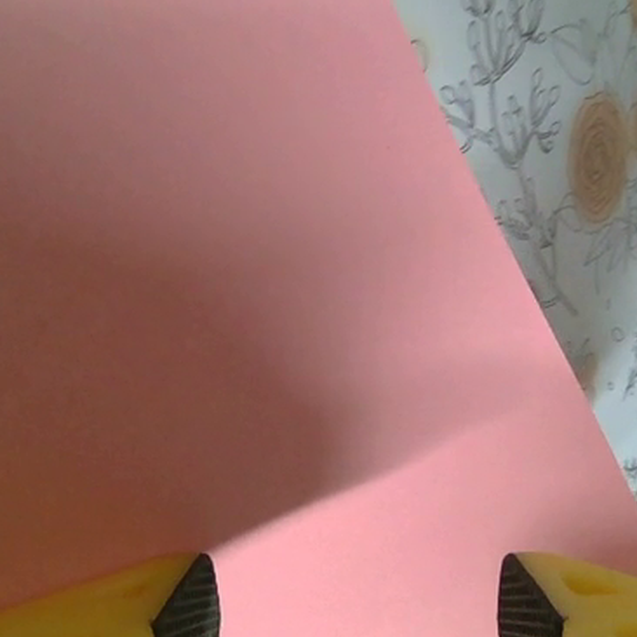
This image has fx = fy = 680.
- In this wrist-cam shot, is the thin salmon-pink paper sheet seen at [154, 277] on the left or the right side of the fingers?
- Left
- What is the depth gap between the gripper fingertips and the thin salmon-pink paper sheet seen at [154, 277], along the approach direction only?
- 0.012 m
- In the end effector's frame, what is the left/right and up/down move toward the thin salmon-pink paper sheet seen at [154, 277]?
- 0.027 m to the left, 0.040 m up
